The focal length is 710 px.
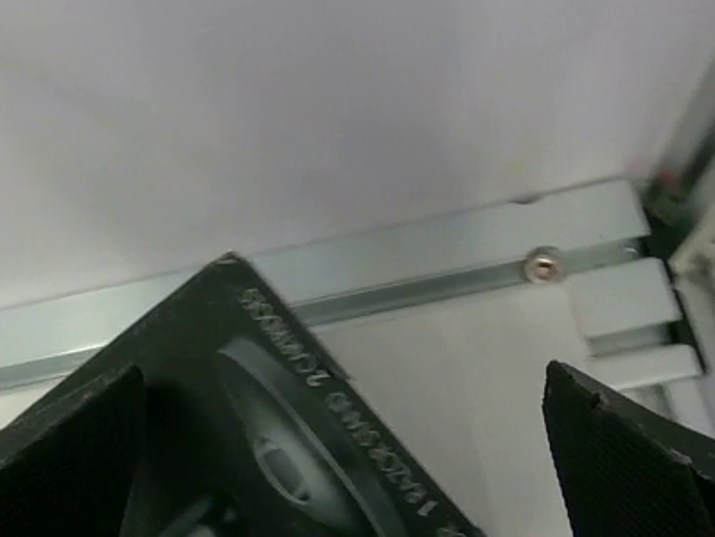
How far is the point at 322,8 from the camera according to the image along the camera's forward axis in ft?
0.457

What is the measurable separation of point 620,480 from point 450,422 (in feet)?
0.303

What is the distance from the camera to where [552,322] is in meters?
0.208

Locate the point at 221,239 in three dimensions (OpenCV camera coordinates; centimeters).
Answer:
(-4.2, -0.9, 21.9)

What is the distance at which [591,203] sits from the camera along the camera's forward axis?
0.756 feet

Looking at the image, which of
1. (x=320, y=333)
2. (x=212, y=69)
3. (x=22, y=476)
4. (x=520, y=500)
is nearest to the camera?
(x=22, y=476)

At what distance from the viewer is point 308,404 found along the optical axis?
0.148 metres

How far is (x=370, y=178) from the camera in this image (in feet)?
0.659

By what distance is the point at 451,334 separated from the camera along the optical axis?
0.210 m

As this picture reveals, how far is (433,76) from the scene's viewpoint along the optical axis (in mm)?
164

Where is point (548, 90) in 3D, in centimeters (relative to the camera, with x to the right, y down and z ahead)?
(4.8, -4.5, 17.8)

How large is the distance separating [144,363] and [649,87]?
0.472 feet

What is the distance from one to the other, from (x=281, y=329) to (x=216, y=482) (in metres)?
0.035

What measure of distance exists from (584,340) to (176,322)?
0.118 m

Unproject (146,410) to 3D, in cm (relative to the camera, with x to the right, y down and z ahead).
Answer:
(-4.6, 3.1, 15.1)

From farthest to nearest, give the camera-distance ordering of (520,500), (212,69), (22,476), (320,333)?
(320,333) → (520,500) → (212,69) → (22,476)

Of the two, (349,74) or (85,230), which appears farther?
(85,230)

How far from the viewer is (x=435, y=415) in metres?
0.200

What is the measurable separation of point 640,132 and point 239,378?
5.35 inches

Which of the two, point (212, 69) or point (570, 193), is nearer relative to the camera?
point (212, 69)

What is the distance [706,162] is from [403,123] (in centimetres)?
9.6

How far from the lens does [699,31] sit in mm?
166

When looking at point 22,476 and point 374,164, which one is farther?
point 374,164
